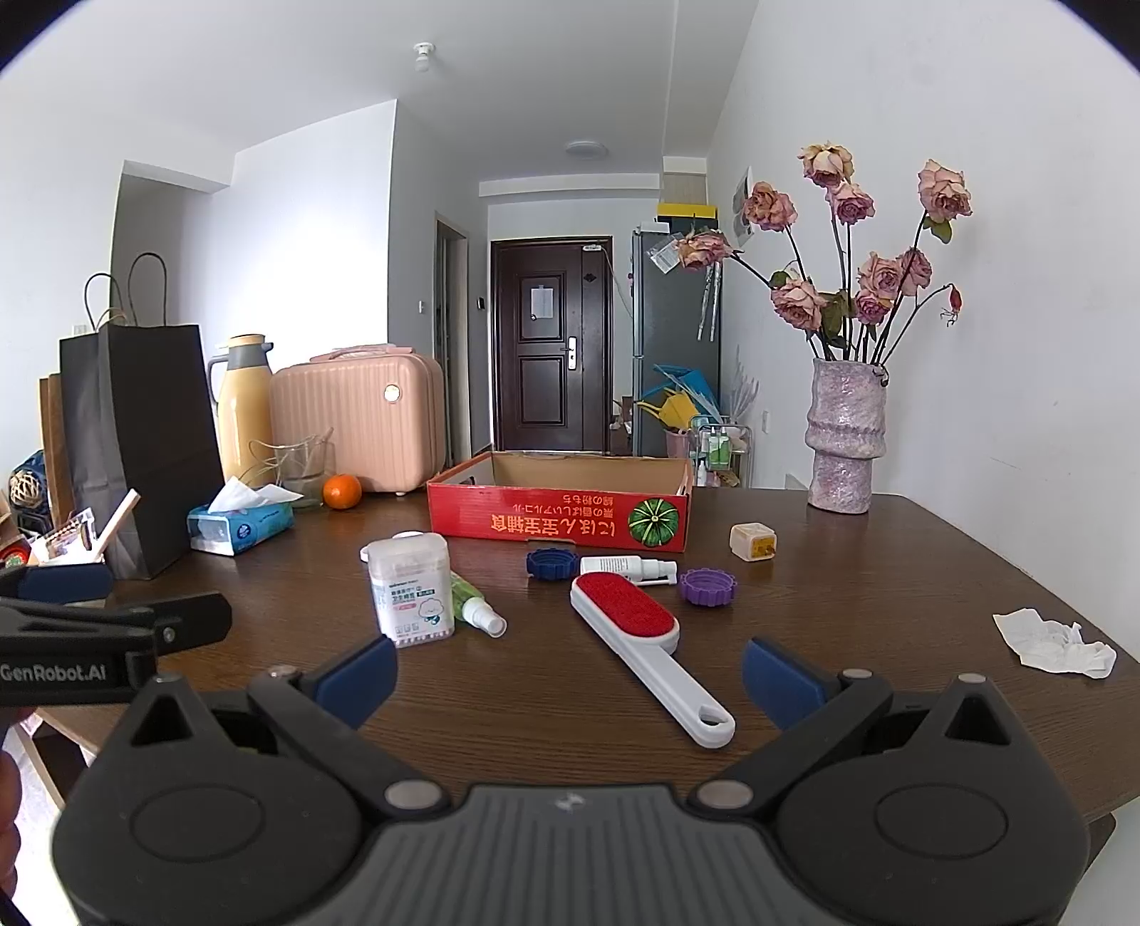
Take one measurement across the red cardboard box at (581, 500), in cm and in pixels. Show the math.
Physical size ≈ 32.1 cm
Edge pixels: (427, 490), (689, 507)
Size in pixels = sqrt((689 - 427)^2 + (507 - 490)^2) = 263 px
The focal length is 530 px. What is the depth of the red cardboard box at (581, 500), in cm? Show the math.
Distance from the camera = focal length * physical size / size in pixels = 530 * 32.1 / 263 = 64.7 cm
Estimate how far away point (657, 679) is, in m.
0.340
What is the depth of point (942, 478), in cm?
75.1
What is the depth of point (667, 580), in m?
0.527
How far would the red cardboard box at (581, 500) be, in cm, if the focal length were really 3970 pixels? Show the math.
Distance from the camera = focal length * physical size / size in pixels = 3970 * 32.1 / 263 = 484.6 cm
